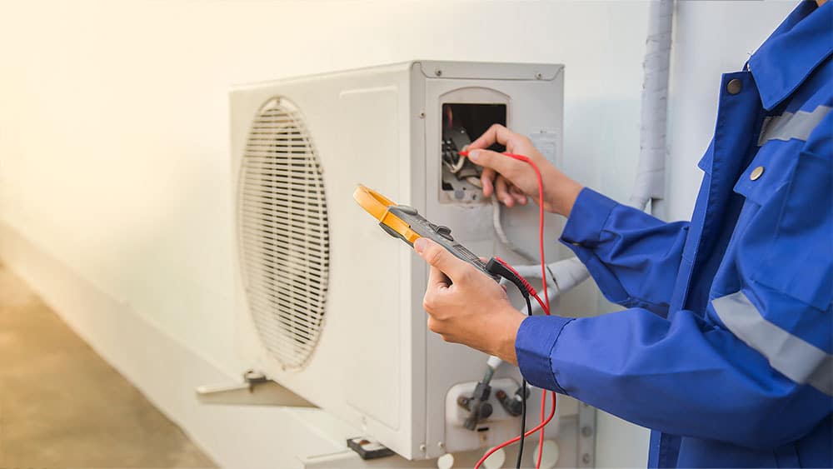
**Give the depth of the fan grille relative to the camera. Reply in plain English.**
1.91 m.

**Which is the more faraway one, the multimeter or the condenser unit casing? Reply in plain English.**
The condenser unit casing, by depth.

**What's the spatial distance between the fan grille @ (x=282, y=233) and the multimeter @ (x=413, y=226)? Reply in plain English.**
Straight line: 0.49 m.

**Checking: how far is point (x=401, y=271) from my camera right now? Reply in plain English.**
Roughly 1.64 m.

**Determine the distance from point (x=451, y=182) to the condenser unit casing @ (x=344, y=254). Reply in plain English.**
About 0.21 m apart.

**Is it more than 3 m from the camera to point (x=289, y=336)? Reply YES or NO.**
NO.

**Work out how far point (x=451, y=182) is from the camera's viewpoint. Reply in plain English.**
That's 1.65 m.

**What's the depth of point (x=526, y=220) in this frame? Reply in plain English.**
Around 1.69 m.

